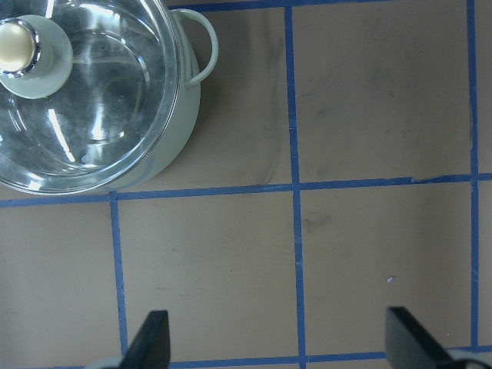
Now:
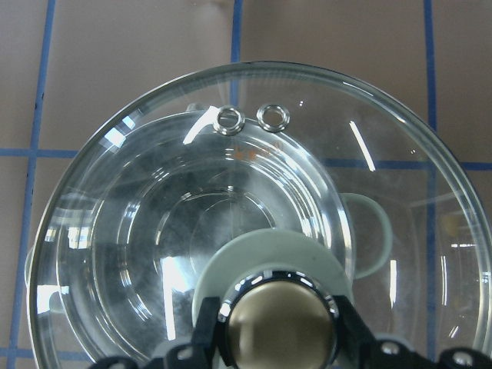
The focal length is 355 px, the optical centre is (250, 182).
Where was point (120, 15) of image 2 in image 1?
out of view
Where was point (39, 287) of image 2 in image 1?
out of view
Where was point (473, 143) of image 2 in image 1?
out of view
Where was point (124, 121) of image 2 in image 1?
out of view
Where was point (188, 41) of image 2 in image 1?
out of view
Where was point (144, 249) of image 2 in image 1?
out of view
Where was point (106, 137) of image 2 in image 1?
out of view
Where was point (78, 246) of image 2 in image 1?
out of view
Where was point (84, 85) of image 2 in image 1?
out of view
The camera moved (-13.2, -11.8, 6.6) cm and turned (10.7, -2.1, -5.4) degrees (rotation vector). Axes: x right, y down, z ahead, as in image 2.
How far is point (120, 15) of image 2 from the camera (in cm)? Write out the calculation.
Match in image 1: out of view, so can't triangulate
Depth by eye ≈ 45.5 cm
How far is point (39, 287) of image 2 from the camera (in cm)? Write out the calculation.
Match in image 1: out of view, so can't triangulate
Depth by eye ≈ 19.7 cm
